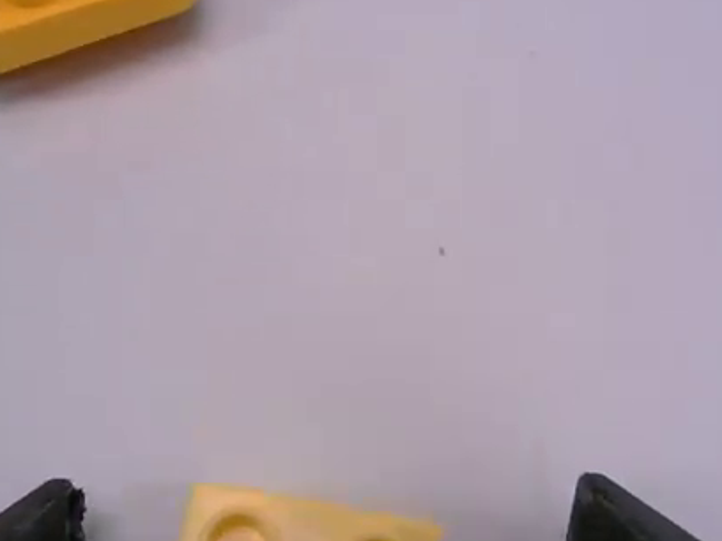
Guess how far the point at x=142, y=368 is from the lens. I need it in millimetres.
Approximately 114 millimeters.

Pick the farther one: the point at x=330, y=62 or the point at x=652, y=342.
The point at x=330, y=62 sits farther back.

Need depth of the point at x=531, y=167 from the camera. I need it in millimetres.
Roughly 147 millimeters from the viewpoint.

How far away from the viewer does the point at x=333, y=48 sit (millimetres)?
I'd estimate 161 millimeters.

